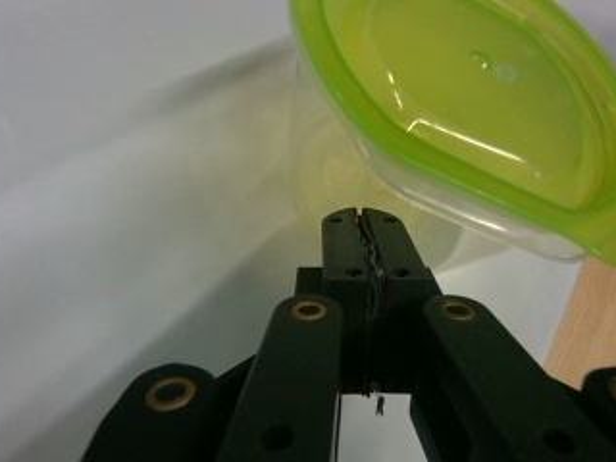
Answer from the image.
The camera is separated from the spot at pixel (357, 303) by 8.0 cm.
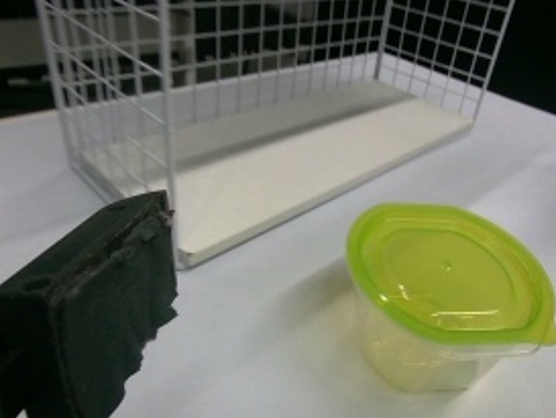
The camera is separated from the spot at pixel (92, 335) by 7.0 cm.
